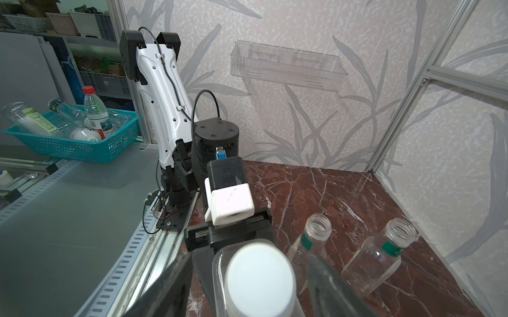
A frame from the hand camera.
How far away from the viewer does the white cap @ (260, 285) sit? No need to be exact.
about 9 centimetres
